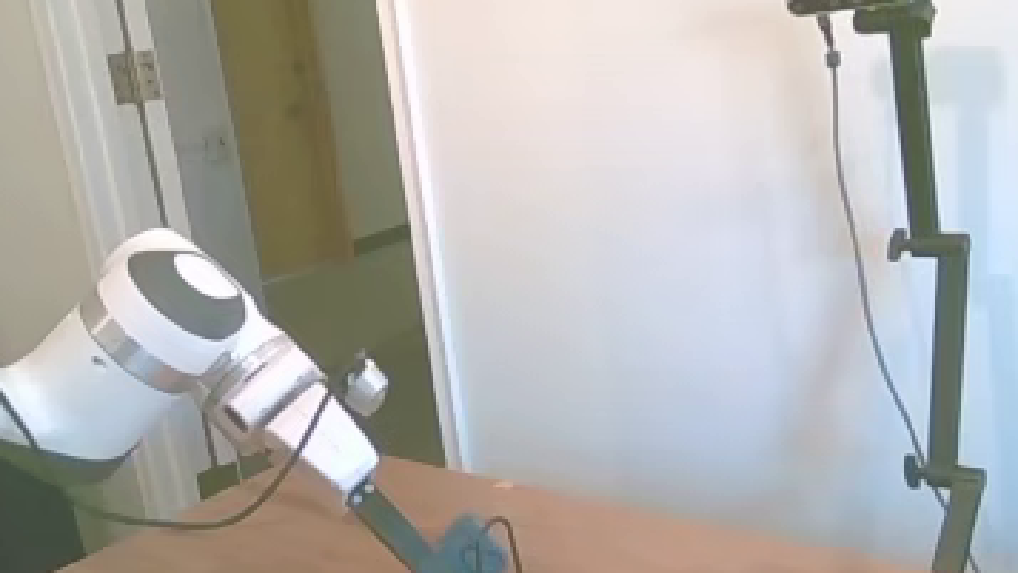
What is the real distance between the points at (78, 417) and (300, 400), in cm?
14.7
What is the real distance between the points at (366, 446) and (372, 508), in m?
0.09
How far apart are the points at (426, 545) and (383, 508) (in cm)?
4.3
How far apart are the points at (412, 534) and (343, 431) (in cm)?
11.8
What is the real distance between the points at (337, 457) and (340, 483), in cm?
1.8
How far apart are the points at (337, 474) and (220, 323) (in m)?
0.13
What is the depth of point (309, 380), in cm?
79.1
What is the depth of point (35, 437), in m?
0.74
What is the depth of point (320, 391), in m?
0.78
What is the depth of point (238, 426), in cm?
81.5
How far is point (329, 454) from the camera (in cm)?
75.9
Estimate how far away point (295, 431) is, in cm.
76.4
